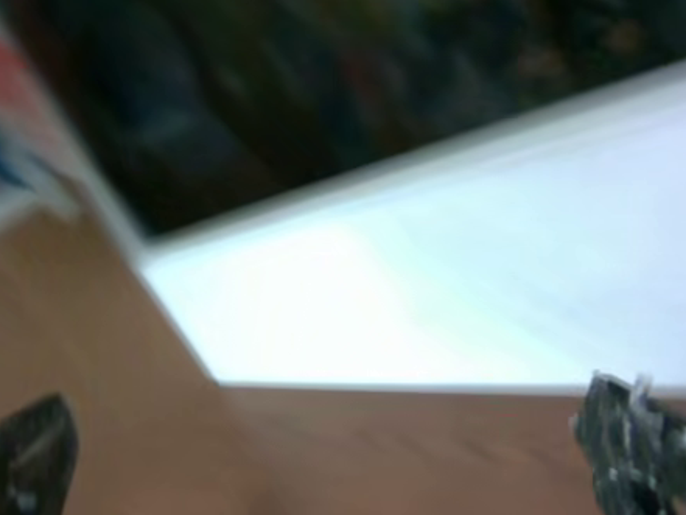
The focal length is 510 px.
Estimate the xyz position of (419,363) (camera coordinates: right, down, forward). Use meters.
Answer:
(0.125, 0.174, 0.846)

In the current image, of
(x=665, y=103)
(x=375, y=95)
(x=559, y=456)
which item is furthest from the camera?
(x=375, y=95)

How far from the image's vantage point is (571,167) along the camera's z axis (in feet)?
1.848

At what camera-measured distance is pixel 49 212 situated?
1.012 meters

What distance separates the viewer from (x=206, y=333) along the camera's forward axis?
114.1cm

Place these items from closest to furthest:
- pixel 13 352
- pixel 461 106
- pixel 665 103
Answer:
pixel 665 103 < pixel 461 106 < pixel 13 352

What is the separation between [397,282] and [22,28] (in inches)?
36.95

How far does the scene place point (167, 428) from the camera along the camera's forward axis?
44.42 inches

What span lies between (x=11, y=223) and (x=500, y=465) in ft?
3.176

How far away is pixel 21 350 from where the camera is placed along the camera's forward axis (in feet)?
3.069

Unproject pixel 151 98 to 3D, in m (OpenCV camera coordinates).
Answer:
(-0.380, -0.315, 0.972)

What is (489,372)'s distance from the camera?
781 millimetres

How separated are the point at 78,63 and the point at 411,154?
73.0 centimetres

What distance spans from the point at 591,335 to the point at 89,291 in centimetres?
94.1

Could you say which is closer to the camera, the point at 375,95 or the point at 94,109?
the point at 375,95

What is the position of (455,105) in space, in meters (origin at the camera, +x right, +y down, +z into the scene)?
(0.161, -0.221, 0.734)

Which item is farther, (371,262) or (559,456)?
(371,262)

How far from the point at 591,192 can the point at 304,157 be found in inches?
18.55

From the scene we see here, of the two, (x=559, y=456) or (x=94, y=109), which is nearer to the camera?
(x=559, y=456)

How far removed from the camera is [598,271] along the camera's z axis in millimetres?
612

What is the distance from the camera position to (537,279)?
657 mm

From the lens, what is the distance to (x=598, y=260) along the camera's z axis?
0.605 m

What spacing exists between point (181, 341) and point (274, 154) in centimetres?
54.4
